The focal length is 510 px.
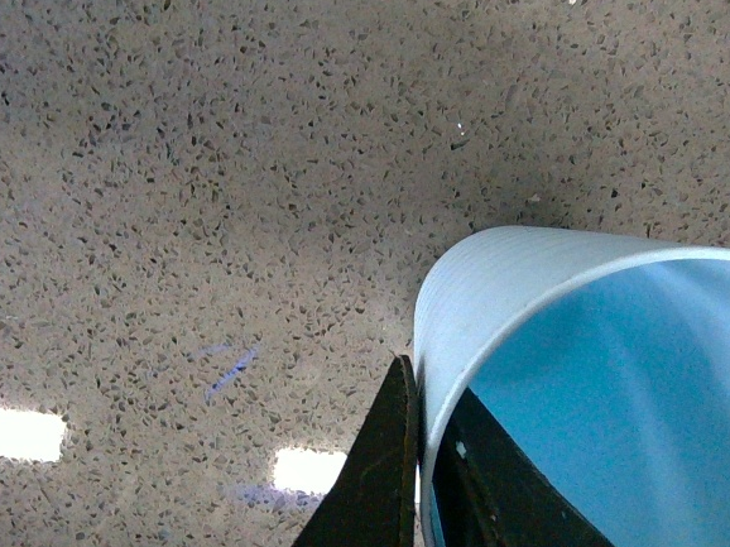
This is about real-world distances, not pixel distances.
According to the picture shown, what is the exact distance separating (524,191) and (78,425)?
158mm

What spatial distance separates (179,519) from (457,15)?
0.593 ft

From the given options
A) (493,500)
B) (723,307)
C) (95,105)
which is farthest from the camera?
(95,105)

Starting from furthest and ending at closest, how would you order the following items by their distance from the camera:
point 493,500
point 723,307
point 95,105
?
point 95,105 > point 723,307 > point 493,500

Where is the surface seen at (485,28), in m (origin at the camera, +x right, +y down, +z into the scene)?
(0.036, -0.074, 0.150)

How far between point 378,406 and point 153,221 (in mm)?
102

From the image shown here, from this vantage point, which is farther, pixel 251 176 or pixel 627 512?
pixel 251 176

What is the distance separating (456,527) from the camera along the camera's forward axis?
0.08m

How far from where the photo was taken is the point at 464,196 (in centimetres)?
15.6

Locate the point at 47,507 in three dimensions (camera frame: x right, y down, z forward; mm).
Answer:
(-101, 74, 161)

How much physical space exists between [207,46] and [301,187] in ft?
0.16

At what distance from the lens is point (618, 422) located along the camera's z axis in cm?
12.9

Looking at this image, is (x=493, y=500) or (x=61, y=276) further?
(x=61, y=276)

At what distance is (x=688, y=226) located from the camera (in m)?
0.16

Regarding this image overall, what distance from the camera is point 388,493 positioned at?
6.5cm

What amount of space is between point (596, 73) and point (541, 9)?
1.03 inches

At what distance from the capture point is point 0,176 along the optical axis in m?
0.15

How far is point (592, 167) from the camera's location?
157mm

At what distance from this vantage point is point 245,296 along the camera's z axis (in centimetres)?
15.6

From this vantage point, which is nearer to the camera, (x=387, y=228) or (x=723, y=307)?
(x=723, y=307)

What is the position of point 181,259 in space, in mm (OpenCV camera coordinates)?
(-56, -4, 153)

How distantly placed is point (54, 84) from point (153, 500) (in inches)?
5.15

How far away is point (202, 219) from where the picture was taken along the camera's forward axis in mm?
152
